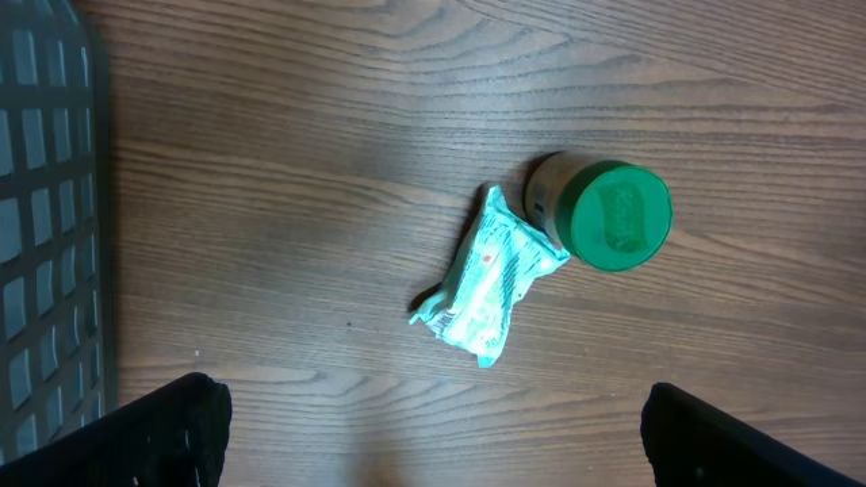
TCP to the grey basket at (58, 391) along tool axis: 104 mm.
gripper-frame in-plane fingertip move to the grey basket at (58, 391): 201 mm left; 102 mm down.
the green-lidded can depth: 255 mm.
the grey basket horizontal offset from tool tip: 201 mm left.
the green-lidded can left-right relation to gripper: Right.
